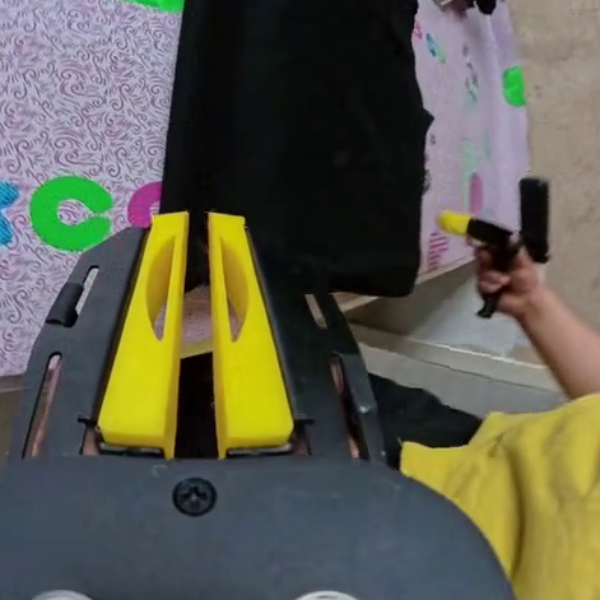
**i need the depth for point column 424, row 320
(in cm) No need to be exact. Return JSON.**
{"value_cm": 120}

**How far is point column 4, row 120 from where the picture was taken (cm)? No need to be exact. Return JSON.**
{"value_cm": 11}

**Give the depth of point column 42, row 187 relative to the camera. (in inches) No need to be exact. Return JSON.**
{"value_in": 5}

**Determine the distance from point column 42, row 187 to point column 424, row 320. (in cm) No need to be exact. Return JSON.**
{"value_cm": 120}

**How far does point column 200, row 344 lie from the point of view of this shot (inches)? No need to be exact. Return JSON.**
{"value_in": 9}

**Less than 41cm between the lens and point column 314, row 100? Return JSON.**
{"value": true}

